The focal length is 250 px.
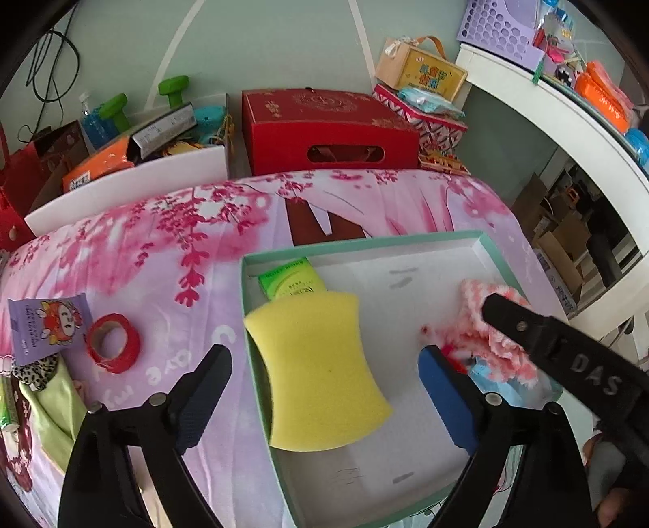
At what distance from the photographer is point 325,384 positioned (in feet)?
0.45

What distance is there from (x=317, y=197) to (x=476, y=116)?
87.7cm

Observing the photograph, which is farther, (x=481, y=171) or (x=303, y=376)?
(x=481, y=171)

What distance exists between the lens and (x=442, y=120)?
1.473 feet

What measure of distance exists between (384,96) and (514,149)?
2.996 ft

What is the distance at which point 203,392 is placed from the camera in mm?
77

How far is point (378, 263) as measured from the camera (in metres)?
0.25

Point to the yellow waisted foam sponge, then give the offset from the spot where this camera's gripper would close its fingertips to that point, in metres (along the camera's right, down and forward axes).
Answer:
(321, 374), offset (-0.001, 0.020, 0.008)

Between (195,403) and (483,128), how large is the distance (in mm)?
1165

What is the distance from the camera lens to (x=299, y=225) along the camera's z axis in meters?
0.27

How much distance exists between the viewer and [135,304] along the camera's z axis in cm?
19.1

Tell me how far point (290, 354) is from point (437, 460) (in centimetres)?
15.9

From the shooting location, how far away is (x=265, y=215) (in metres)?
0.27

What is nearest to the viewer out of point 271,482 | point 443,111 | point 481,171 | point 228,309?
point 271,482

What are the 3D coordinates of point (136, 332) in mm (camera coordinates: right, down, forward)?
(-166, 47, 172)

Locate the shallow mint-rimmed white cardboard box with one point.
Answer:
(365, 244)

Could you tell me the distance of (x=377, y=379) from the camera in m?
0.19

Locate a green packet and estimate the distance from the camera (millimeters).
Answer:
(290,278), 204 millimeters

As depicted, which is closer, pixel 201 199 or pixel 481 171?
pixel 201 199

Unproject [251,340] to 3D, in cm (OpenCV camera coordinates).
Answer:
(-5.1, 4.3, 16.8)
